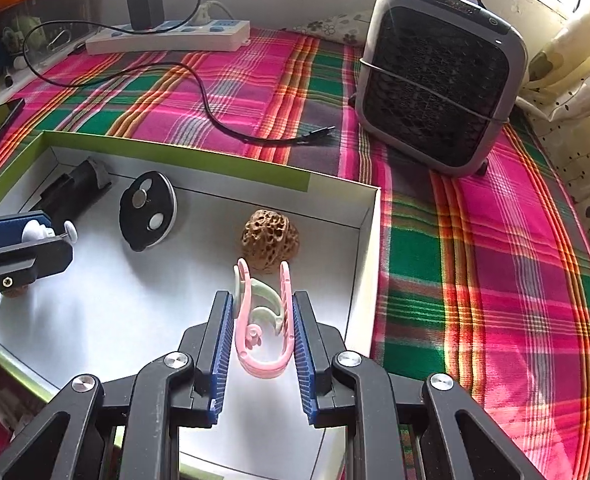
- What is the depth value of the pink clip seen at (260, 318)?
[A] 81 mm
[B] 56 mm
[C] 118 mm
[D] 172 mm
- C
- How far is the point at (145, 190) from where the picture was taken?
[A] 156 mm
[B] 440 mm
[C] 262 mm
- A
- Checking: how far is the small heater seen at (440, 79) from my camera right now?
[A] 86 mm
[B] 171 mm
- B
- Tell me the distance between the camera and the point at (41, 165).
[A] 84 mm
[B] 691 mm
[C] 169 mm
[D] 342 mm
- C
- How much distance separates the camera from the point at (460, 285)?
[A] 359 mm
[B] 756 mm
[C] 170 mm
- C
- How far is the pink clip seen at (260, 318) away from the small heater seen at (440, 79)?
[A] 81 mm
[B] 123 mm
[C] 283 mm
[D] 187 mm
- D
